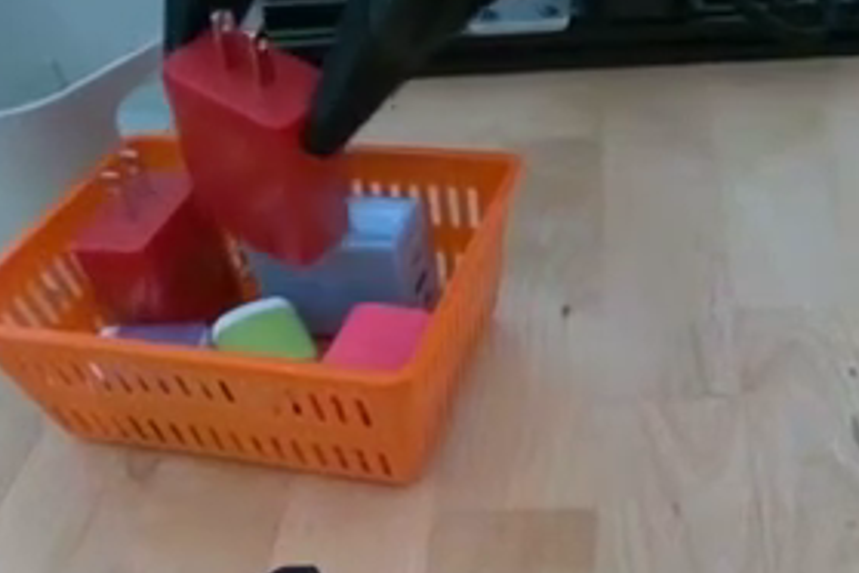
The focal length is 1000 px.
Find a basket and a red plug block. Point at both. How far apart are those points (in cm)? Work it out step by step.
Basket: pixel (315, 417), depth ≈ 28.1 cm
Red plug block: pixel (269, 186), depth ≈ 28.8 cm
Difference in the image plane ≈ 6.9 cm
Depth difference = 28.8 - 28.1 = 0.7 cm
Total distance = √(difference in the image plane² + depth difference²) = √(6.9² + 0.7²) = 6.9 cm
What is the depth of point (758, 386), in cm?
32.2
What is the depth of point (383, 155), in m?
0.33
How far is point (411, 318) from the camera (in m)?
0.30
